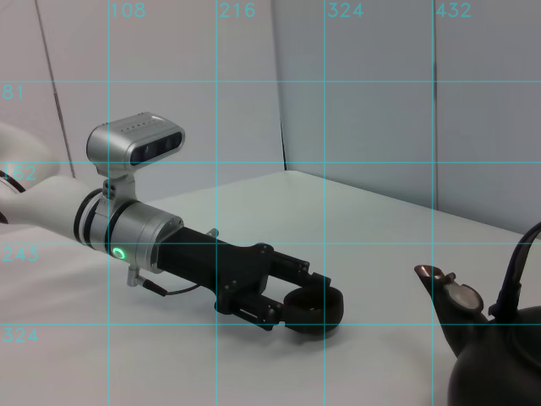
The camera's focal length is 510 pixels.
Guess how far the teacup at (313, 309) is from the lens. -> 442 mm
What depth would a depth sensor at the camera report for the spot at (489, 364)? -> 256 mm
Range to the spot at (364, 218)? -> 726 mm
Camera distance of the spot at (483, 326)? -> 287 mm
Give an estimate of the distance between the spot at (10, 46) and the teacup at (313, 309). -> 621 mm
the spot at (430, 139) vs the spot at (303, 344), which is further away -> the spot at (430, 139)
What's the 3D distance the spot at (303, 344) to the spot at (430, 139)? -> 405 mm
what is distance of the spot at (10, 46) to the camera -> 761 mm
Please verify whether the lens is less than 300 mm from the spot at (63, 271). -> nope
